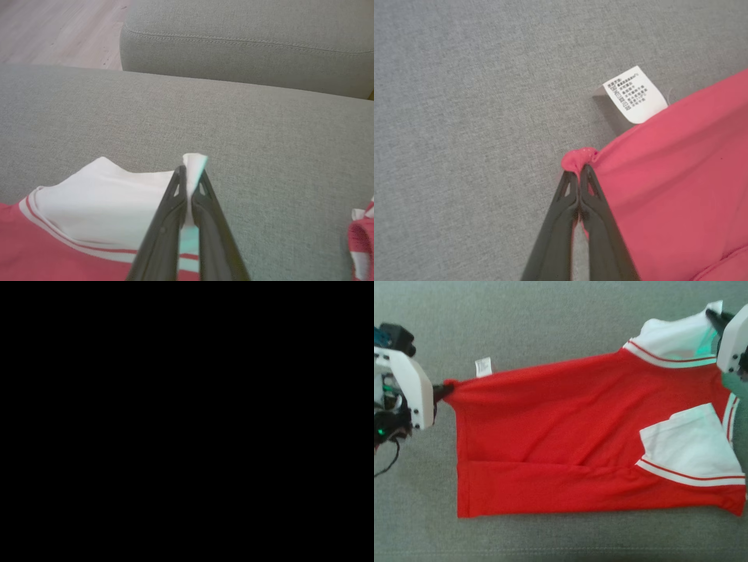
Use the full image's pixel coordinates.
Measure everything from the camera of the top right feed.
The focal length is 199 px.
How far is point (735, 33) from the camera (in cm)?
19.3
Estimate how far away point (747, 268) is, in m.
0.17
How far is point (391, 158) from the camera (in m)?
0.13
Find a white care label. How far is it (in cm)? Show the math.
Pixel: (636, 95)
Edge pixels: (619, 75), (651, 116)
Size in the image = sqrt((651 - 619)^2 + (116 - 75)^2) = 52 px
Actual size ≈ 3.3 cm
Depth = focal length * actual size / size in the image = 199 * 3.3 / 52 = 12.6 cm
